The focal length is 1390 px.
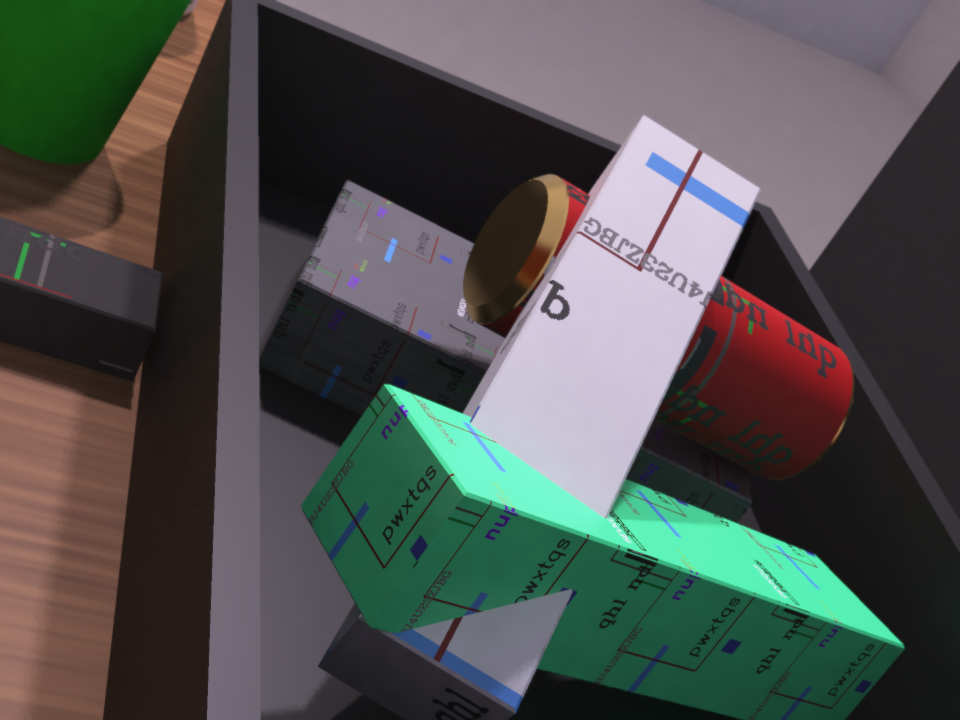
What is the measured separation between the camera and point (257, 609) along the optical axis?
27.8 cm

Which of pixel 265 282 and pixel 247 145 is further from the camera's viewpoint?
pixel 265 282

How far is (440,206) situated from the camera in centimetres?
60.1

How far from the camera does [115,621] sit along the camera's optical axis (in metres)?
0.358

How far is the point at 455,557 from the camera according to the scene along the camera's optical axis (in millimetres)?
316

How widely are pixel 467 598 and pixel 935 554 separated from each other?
201mm

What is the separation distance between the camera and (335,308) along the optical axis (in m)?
0.460

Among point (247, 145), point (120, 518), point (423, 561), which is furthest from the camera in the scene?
point (247, 145)

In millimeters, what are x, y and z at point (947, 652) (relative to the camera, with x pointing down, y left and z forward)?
(92, -147, 438)

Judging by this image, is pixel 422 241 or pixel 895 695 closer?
pixel 895 695

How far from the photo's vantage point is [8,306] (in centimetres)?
42.0

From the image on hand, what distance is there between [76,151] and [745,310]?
0.843 ft

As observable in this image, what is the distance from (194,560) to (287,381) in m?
0.183

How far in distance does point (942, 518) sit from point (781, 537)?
8.5 cm

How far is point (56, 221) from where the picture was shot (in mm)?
493

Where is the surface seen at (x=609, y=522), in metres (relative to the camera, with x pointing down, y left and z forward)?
(0.041, -0.033, 0.352)

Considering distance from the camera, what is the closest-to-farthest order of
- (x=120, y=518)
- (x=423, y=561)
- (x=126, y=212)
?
1. (x=423, y=561)
2. (x=120, y=518)
3. (x=126, y=212)

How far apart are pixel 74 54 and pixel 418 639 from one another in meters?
0.274

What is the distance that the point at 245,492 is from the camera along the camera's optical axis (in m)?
0.305

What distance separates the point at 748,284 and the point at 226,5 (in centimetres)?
25.2

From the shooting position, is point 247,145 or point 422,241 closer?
point 247,145

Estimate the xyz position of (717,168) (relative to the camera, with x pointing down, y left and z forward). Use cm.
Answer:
(-5.8, -7.2, 42.2)

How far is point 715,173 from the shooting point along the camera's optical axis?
1.381ft
